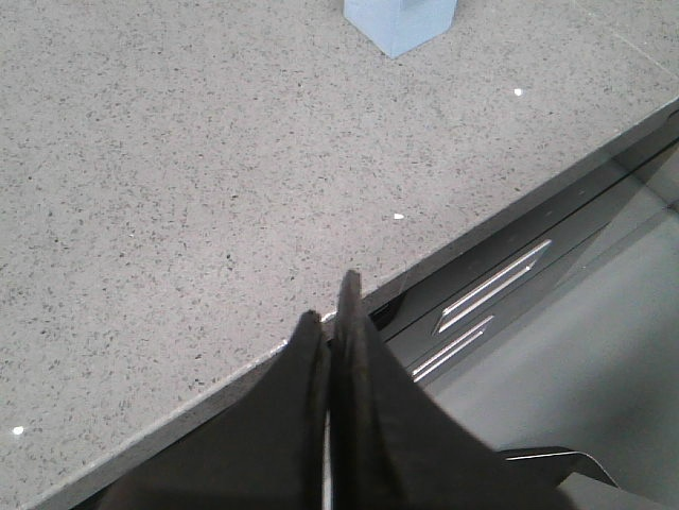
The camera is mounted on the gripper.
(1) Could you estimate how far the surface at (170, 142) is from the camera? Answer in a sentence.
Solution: It's roughly 344 millimeters from the lens.
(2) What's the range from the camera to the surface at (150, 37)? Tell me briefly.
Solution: Close to 394 millimeters.
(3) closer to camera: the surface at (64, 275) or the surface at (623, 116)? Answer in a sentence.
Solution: The surface at (64, 275) is closer to the camera.
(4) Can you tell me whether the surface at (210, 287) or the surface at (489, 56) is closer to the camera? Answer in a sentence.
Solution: The surface at (210, 287) is in front.
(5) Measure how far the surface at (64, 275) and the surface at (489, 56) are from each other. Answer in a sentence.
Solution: They're about 323 millimeters apart.
